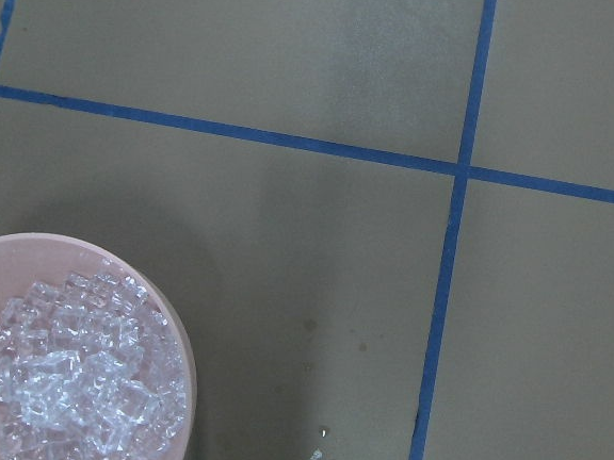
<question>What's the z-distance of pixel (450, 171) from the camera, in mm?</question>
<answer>About 390 millimetres</answer>
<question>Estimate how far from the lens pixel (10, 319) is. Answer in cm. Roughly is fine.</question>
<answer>About 36 centimetres</answer>
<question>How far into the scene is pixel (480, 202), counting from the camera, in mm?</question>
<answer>About 386 millimetres</answer>
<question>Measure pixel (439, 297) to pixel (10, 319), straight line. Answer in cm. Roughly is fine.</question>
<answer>About 32 centimetres</answer>
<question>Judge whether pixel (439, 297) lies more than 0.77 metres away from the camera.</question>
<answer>No</answer>
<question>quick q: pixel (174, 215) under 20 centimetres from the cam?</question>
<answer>No</answer>
